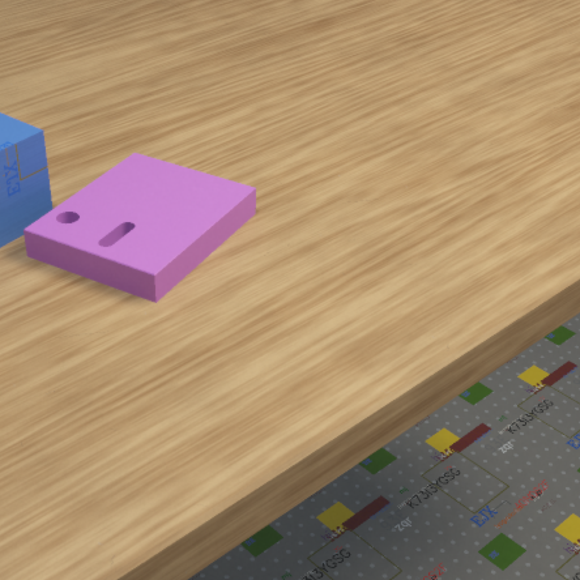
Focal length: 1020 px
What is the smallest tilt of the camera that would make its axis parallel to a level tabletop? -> 35°
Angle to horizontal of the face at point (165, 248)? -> 0°
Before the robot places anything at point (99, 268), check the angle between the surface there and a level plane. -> 90°
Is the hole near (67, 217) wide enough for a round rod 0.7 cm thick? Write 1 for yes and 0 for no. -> 1
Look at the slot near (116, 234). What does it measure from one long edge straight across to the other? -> 0.8 cm
